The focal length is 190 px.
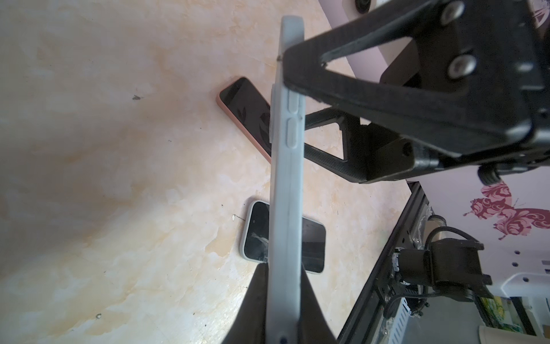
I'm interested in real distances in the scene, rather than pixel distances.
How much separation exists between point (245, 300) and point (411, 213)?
620mm

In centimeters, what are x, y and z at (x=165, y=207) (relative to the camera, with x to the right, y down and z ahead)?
(-12.7, 4.6, 21.6)

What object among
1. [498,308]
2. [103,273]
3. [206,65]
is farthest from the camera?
[498,308]

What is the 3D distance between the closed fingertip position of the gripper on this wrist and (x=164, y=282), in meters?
0.168

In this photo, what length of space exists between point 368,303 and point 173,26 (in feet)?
1.772

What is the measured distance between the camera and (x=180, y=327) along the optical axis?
0.195 meters

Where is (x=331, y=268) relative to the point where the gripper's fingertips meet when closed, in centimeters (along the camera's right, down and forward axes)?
(9.2, 11.7, 23.5)

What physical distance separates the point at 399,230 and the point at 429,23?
51.0 cm

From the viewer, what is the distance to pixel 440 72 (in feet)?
0.243

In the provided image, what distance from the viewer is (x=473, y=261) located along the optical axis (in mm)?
315

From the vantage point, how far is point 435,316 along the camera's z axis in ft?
1.524

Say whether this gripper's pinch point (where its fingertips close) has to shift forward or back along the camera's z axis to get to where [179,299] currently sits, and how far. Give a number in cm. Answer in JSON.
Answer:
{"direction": "forward", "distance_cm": 10.7}

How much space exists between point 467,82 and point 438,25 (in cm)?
2.8

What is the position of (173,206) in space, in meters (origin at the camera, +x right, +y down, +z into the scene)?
(-0.121, 0.046, 0.220)

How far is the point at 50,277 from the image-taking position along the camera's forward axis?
15.7 centimetres

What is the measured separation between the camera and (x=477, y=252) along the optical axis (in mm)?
319

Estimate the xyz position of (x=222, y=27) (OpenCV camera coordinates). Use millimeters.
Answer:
(-97, -222, 338)

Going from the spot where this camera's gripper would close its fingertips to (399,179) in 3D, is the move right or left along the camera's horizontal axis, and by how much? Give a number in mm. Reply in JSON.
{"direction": "right", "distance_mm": 80}

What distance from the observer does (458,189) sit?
22.52 inches

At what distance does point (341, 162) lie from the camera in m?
0.152

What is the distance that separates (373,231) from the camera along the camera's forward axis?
0.424 m

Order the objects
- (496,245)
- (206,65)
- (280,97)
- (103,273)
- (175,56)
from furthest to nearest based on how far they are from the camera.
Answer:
(496,245) > (206,65) > (175,56) > (103,273) > (280,97)

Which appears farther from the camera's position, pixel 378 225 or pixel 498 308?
pixel 498 308

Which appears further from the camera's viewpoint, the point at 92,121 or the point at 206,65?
the point at 206,65

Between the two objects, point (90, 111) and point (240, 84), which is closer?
point (90, 111)

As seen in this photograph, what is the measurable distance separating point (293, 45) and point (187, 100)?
0.231 metres

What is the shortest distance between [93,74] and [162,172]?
0.403 feet
